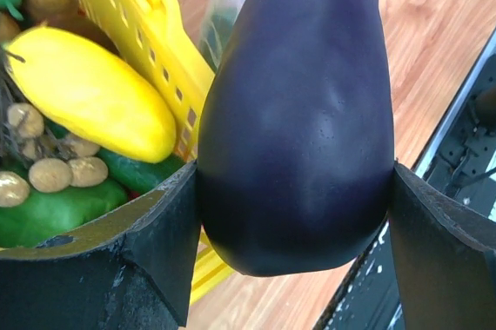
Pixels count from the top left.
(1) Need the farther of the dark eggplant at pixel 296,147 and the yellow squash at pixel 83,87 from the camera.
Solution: The yellow squash
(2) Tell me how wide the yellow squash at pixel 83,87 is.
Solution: About 5.7cm
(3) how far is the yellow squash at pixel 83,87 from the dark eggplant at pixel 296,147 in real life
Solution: About 18.5cm
